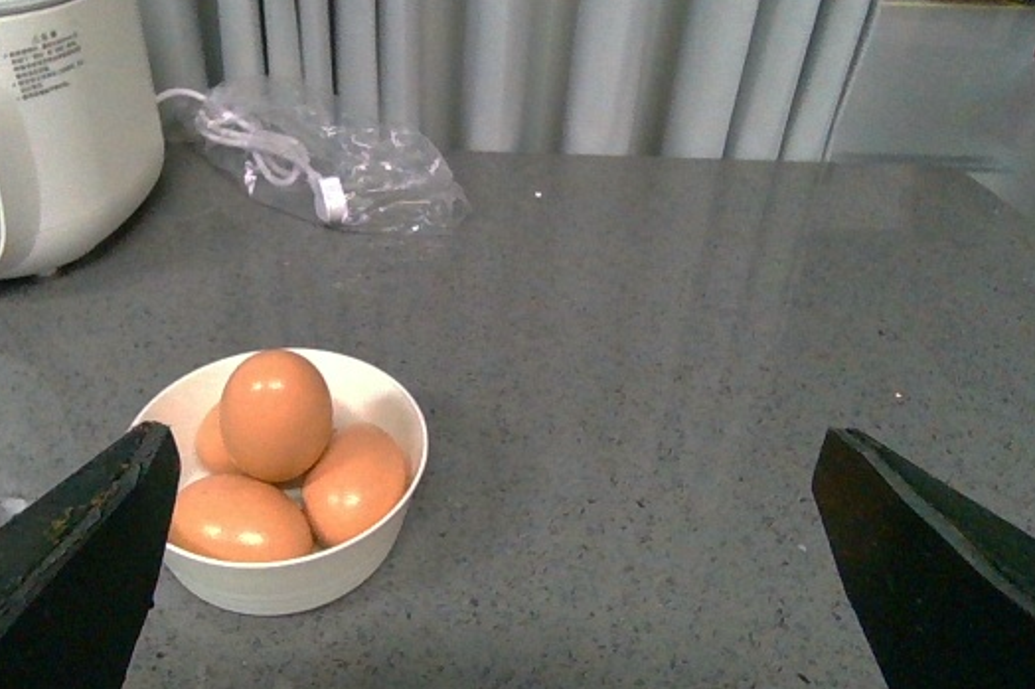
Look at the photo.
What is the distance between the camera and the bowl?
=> 34.8 centimetres
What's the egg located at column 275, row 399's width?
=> 4.1 centimetres
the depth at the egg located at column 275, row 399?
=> 29.1 centimetres
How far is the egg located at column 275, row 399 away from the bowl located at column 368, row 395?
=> 6.5 centimetres
